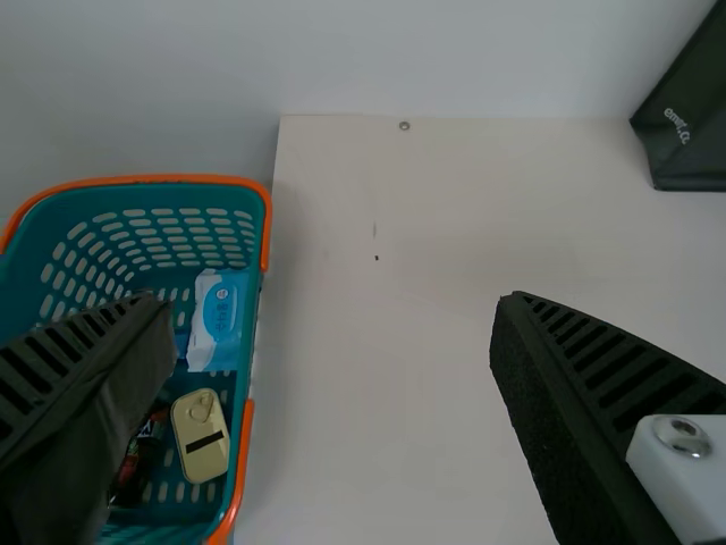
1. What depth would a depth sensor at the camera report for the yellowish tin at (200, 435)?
50.1 cm.
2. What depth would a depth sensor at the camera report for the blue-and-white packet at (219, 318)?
56.4 cm.
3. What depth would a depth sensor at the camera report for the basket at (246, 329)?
40.7 cm.
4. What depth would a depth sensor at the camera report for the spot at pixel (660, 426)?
6.5 cm.
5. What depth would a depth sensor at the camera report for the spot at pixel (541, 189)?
55.4 cm.
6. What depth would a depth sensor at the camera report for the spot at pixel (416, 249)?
51.3 cm.
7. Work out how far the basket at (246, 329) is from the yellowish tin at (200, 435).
18.2 cm.
